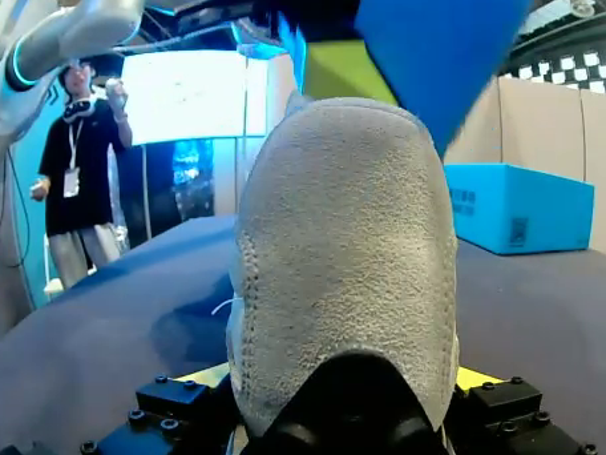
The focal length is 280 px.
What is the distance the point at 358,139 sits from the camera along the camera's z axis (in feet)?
0.23

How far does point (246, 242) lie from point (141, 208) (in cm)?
216.2

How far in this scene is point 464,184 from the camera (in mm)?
441

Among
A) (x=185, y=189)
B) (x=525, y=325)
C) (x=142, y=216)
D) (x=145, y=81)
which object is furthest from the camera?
(x=185, y=189)

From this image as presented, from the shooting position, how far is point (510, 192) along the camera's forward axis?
33.0cm

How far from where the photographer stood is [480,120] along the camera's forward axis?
5.627 ft

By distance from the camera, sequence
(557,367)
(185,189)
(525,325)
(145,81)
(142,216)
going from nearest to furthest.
(557,367) < (525,325) < (145,81) < (142,216) < (185,189)

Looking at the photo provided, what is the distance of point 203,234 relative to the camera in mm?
595

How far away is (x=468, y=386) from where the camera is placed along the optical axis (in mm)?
73

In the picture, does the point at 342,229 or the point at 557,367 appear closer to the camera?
the point at 342,229

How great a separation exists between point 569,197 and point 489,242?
0.21 m

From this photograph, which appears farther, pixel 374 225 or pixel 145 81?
pixel 145 81

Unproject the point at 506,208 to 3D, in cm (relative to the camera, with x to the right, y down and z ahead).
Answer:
(30.0, -3.9, 33.6)

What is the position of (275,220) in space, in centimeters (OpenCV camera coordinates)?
(-0.7, -0.2, 7.0)

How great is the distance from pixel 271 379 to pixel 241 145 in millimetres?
1970

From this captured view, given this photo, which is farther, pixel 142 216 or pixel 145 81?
pixel 142 216

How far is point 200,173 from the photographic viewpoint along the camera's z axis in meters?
2.09

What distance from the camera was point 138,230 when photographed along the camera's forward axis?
76.03 inches

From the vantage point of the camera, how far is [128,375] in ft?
0.45

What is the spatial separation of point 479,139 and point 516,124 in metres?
0.44

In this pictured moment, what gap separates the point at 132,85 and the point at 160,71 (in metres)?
0.21

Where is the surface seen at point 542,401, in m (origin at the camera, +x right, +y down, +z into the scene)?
(0.126, 0.089, 0.085)

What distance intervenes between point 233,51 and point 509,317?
6.794ft
